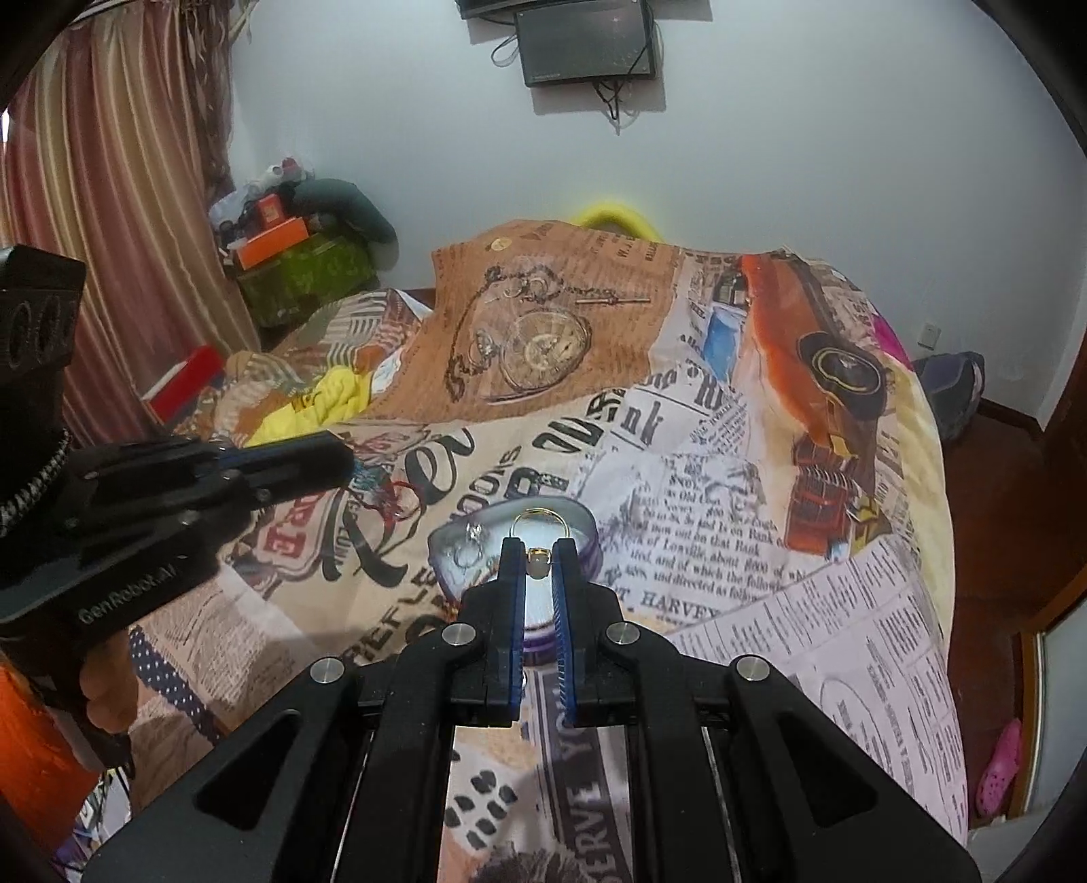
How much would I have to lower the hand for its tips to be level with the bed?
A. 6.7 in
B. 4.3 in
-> B.
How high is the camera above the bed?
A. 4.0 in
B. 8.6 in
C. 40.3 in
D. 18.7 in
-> B.
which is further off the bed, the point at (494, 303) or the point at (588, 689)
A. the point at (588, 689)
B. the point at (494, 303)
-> A.
